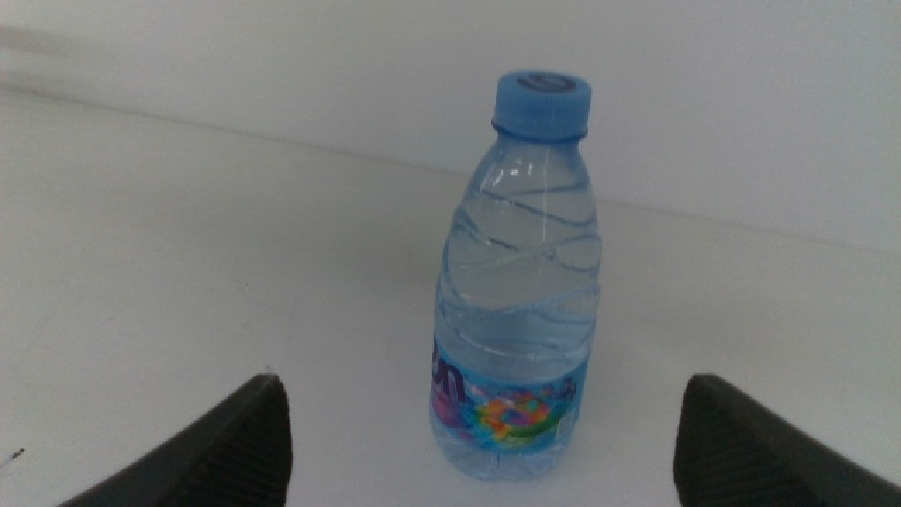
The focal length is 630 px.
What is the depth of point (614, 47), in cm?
45.3
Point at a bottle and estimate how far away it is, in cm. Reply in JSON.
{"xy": [517, 290], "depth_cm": 21.5}
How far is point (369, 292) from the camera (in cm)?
38.4
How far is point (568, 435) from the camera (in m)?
0.265
